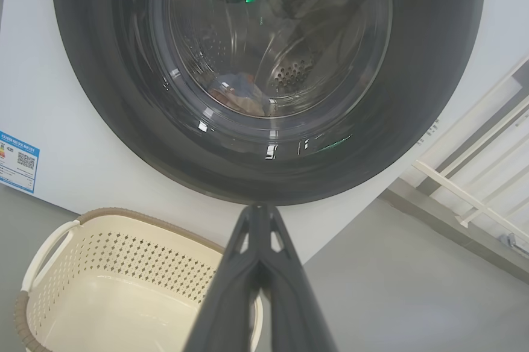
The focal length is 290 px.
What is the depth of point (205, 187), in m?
0.456
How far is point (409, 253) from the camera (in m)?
1.279
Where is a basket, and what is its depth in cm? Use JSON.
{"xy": [123, 215], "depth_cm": 46.6}
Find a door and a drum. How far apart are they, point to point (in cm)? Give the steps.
Door: at (123, 100), depth: about 38.1 cm
Drum: at (292, 72), depth: about 39.7 cm
Gap in the image plane: about 22.6 cm
Depth gap = 39.7 - 38.1 = 1.6 cm
Total distance = sqrt(gap in the image plane^2 + depth gap^2) = sqrt(22.6^2 + 1.6^2) = 22.7 cm
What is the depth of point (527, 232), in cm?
193.4
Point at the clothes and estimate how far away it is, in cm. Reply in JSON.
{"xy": [238, 94], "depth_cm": 41.7}
